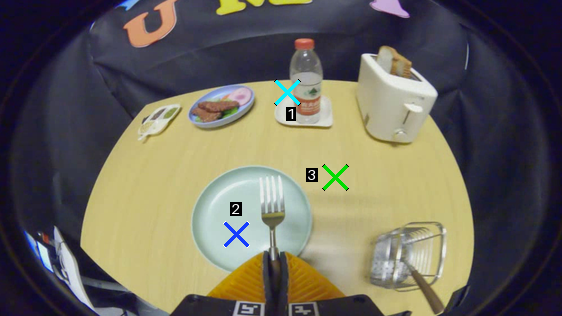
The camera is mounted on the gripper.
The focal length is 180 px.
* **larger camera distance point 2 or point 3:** Point 3
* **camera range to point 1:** 53.8 centimeters
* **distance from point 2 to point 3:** 21.4 centimeters
